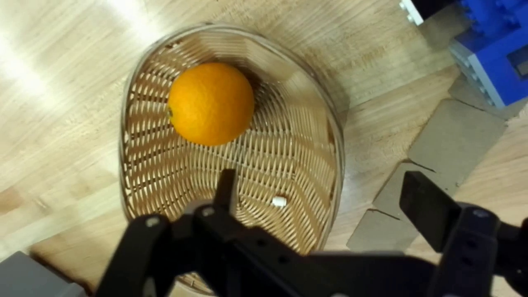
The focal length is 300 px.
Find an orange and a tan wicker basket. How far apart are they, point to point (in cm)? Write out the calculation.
Orange: at (211, 101), depth ≈ 18.3 cm
Tan wicker basket: at (285, 156), depth ≈ 24.9 cm
Difference in the image plane ≈ 6.0 cm
Depth difference = 24.9 - 18.3 = 6.6 cm
Distance = √(difference in the image plane² + depth difference²) = √(6.0² + 6.6²) = 8.9 cm
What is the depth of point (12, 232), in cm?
41.1
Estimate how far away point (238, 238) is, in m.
0.091
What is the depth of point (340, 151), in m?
0.176
